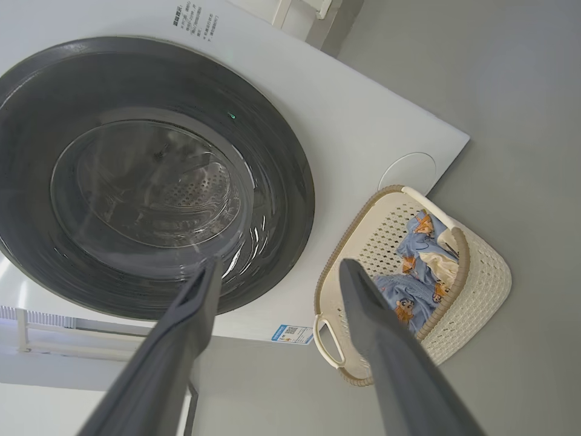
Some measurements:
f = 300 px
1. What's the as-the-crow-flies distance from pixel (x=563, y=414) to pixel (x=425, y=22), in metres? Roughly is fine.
0.77
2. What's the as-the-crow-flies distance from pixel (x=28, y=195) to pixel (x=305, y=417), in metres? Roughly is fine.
0.72
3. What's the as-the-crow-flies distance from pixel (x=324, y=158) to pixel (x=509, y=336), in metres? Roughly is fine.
0.34
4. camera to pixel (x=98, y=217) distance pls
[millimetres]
467
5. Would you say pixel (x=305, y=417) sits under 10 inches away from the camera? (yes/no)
no
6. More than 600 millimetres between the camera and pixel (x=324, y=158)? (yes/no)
no
